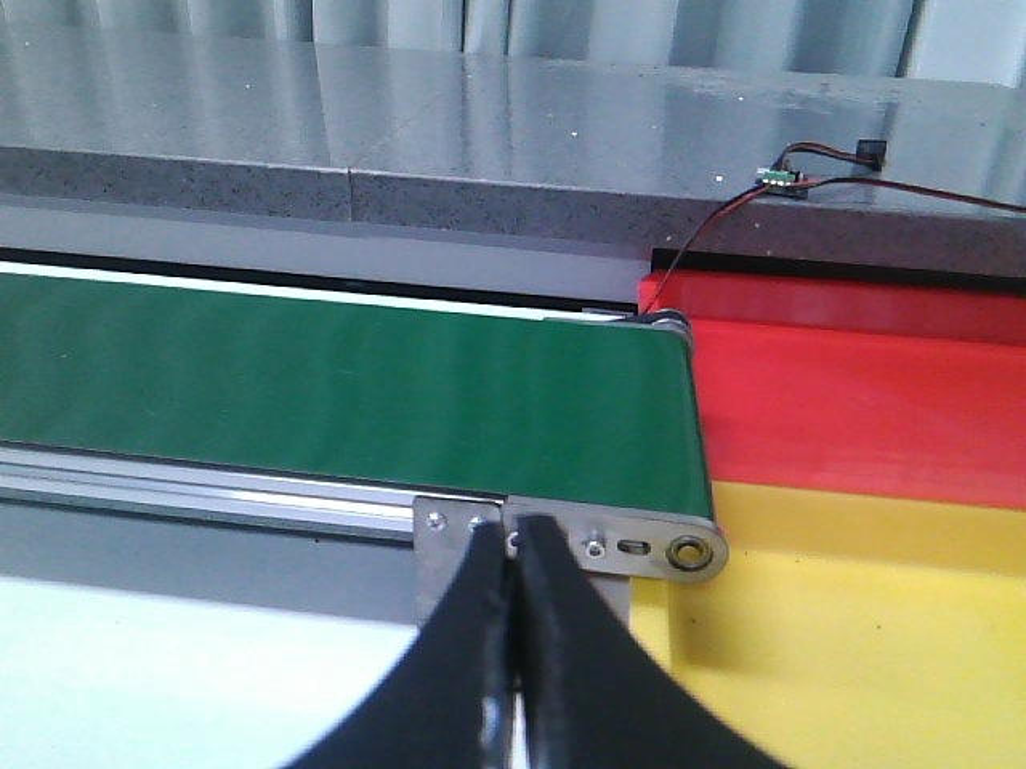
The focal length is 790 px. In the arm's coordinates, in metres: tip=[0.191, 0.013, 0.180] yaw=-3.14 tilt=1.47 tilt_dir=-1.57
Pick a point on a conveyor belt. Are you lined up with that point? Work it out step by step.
Conveyor belt: pixel (339, 386)
Spot straight below the gripper: below the image
Gap right in the image ≈ -0.079 m
Gap up in the image ≈ 0.221 m
Image right, in the arm's axes = (cos(yaw), sin(yaw)) = (cos(-3.14), sin(-3.14)) = (-1.000, -0.002)
Image up, in the arm's axes = (-sin(yaw), cos(yaw)) = (0.002, -1.000)
Move = gap right × image right + gap up × image up = -0.079 × (-1.000, -0.002) + 0.221 × (0.002, -1.000) = (0.079, -0.221) m
Target = tip + move = (0.191, 0.013) + (0.079, -0.221) = (0.270, -0.208) m
Distance to move = √(0.079² + (-0.221)²) = 0.235 m
Lined up (within 0.02 m)? 0.235 ≥ 0.02, so no
